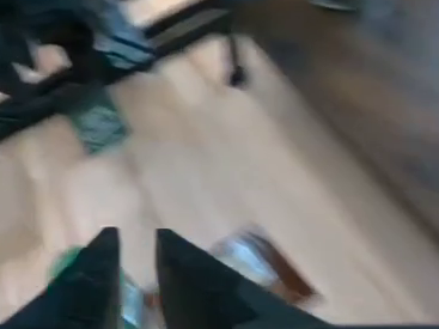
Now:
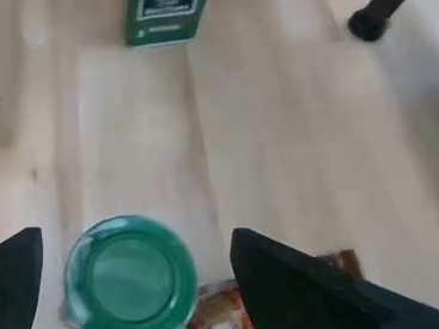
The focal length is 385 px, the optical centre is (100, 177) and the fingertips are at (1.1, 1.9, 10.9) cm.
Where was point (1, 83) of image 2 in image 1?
[18, 211]
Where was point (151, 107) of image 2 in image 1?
[116, 189]
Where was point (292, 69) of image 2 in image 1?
[196, 125]
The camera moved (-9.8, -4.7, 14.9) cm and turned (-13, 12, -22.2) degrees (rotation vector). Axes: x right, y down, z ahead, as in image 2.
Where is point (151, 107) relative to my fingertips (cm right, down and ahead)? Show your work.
Same point in image 1: (116, 189)
Lens distortion: small
With the camera's turn undone = (116, 189) rotated by (13, -12, 22.2) degrees = (47, 92)
Shift in x = 47 − 151 = -104 px
Pixels from centre = 47 − 100 = -53 px
Depth = (focal length × move right − pixels from centre × move ahead) ÷ shift = (385 × (-9.8) − (-53) × 14.9) ÷ (-104) = (-3773 − (-789.7)) ÷ (-104) = -2983.3 ÷ (-104) = 28.7 cm
Right of the camera = (x − centre x) × depth ÷ focal length = (151 − 100) × 28.7 ÷ 385 = 3.8 cm
Down from the camera = (y − centre y) × depth ÷ focal length = (107 − 177) × 28.7 ÷ 385 = -5.2 cm
Offset = (right, down, depth) − fingertips = (3.8, -5.2, 28.7) − (1.1, 1.9, 10.9) = (2.7, -7.1, 17.8) cm
Between the fingers? no
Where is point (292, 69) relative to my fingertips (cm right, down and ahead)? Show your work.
Same point in image 1: (196, 125)
Lens distortion: small
With the camera's turn undone = (196, 125) rotated by (13, -12, 22.2) degrees = (147, 63)
Shift in x = 147 − 292 = -145 px
Pixels from centre = 147 − 100 = 47 px
Depth = (focal length × move right − pixels from centre × move ahead) ÷ shift = (385 × (-9.8) − 47 × 14.9) ÷ (-145) = (-3773 − 700.3) ÷ (-145) = -4473.3 ÷ (-145) = 30.9 cm
Right of the camera ≈ 15.6 cm
Down from the camera ≈ -8.7 cm
Offset = (right, down, depth) − fingertips = (15.6, -8.7, 30.9) − (1.1, 1.9, 10.9) = (14.5, -10.6, 20.0) cm
Between the fingers? no
